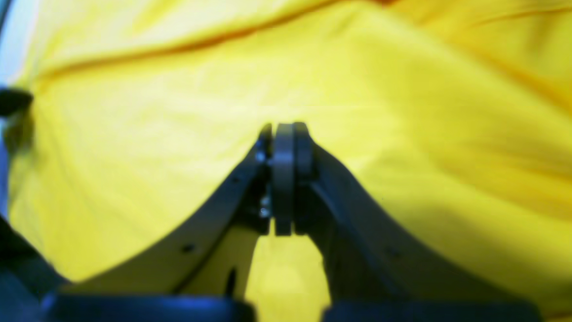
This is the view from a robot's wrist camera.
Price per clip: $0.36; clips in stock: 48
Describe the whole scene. Bright yellow fabric-like material fills most of the view, with soft folds toward the top and right. A black gripper reaches up from the bottom, its tip near the middle of the picture. There is a dark, blurry shape on the left edge and a bit of pale blue at the upper left corner.
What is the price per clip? The price per clip is $0.36.
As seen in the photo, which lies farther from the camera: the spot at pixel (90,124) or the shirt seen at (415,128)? the spot at pixel (90,124)
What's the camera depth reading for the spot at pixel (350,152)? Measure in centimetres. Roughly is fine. 16 centimetres
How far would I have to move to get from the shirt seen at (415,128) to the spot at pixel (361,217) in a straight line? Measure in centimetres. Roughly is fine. 10 centimetres
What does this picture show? A black gripper is held over a blurry spread of bright yellow material that looks like cloth.
